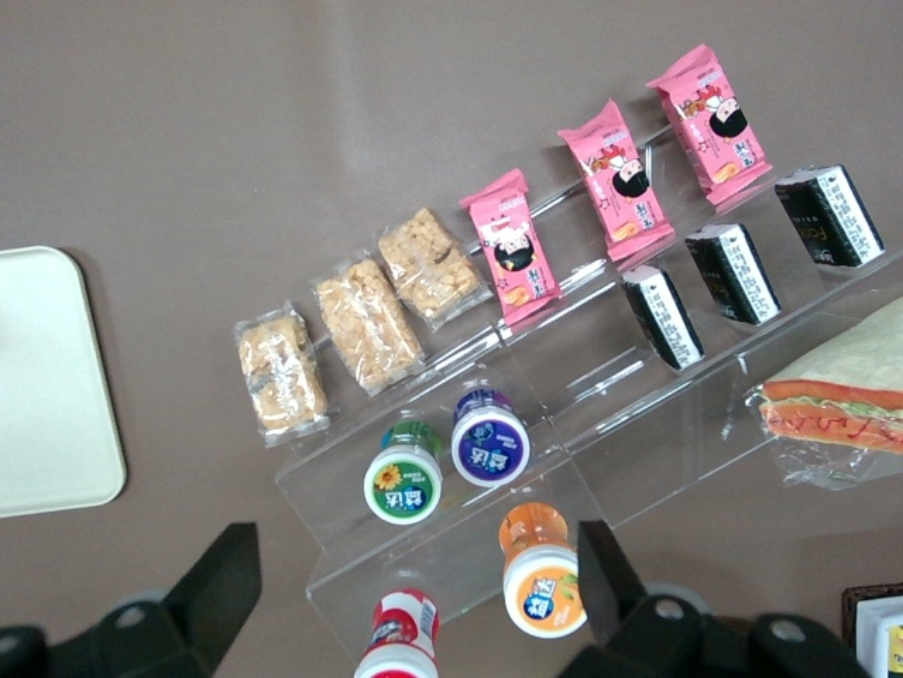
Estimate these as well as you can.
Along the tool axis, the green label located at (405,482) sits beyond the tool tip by 22.0 cm.
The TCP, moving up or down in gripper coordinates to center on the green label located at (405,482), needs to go 7.6 cm down.
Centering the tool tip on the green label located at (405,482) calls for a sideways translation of 2.8 cm left.
